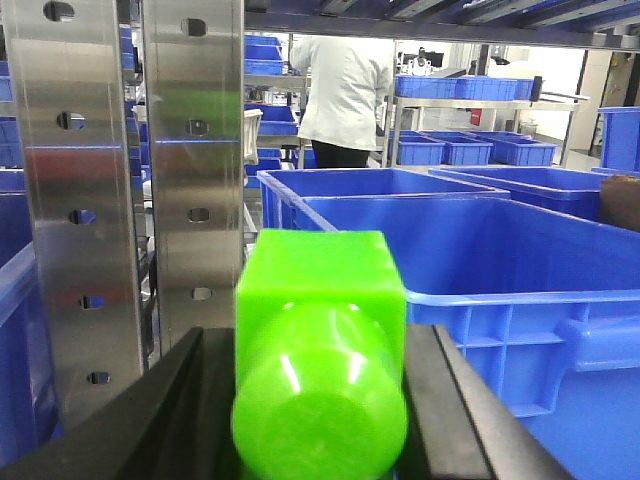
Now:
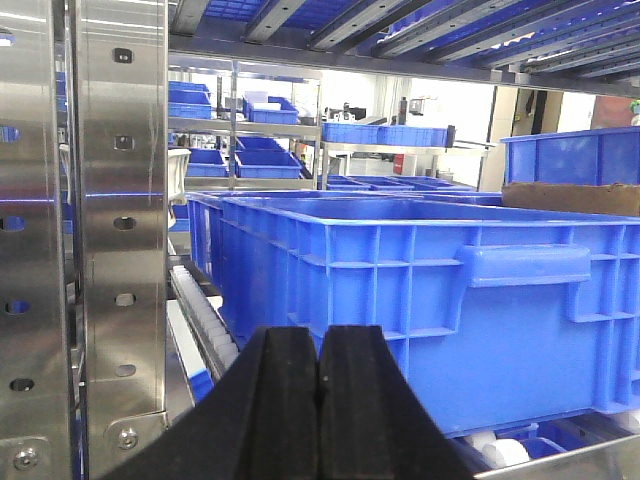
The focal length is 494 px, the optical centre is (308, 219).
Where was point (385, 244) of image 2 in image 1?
[475, 319]
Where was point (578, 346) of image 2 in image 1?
out of view
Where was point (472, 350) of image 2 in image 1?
[567, 427]
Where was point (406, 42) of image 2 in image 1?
[497, 9]
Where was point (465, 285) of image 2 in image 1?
[566, 366]
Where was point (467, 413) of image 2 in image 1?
out of view
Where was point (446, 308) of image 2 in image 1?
[541, 385]
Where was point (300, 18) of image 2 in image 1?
out of view
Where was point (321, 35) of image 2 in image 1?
[401, 5]
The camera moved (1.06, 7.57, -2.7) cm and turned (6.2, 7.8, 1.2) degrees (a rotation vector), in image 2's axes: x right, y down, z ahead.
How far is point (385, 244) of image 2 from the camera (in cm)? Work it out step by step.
Same point in image 1: (475, 319)
Lens distortion: small
Corrected for the turn = (475, 319) rotated by (-6.2, -7.8, -1.2) degrees = (409, 369)
Shift in y = 369 - 244 = 125 px
Pixels from centre = 369 - 219 = 150 px
Depth = (focal length * move down - pixels from centre * move ahead) / shift = (494 * 7.57 - 150 * (-2.7)) / 125 = (3739.58 - (-405)) / 125 = 4144.58 / 125 = 33.2 cm
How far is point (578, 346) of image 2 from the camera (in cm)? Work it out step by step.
Same point in image 1: out of view, so can't triangulate
Depth by eye: about 40.1 cm
